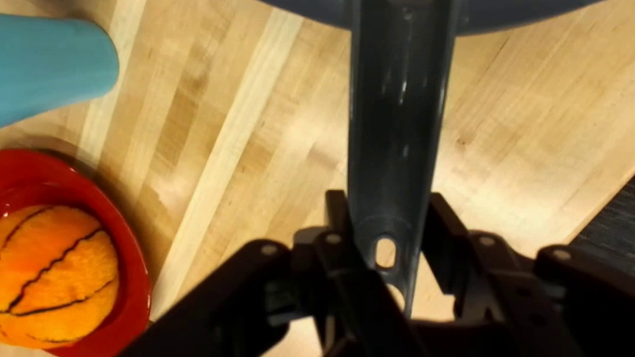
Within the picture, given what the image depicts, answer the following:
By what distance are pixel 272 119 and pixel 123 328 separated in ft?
0.986

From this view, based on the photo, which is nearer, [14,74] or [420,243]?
[420,243]

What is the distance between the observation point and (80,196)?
429 millimetres

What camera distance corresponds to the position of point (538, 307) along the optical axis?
9.2 centimetres

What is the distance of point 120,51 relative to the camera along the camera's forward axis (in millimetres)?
385

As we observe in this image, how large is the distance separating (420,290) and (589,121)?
0.609ft

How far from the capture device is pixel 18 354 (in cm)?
57.0

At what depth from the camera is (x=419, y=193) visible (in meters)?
0.152

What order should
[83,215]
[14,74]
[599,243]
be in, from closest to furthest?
[14,74], [83,215], [599,243]

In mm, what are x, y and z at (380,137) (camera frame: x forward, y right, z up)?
(162, 24, 15)

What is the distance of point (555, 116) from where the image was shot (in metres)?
0.301

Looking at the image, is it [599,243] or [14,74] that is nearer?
[14,74]

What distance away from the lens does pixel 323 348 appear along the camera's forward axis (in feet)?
0.363

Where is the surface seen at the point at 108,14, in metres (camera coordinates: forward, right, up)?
(0.377, -0.186, 0.146)

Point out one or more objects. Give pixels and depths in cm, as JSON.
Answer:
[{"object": "red plate", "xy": [137, 290], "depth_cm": 44.5}, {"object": "dark grey dustpan", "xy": [399, 109], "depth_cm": 16.0}, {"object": "orange plush ball", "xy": [44, 279], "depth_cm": 37.3}]

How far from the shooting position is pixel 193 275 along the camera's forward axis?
0.440 m

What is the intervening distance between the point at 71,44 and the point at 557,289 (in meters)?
0.377

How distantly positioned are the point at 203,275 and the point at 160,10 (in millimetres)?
255
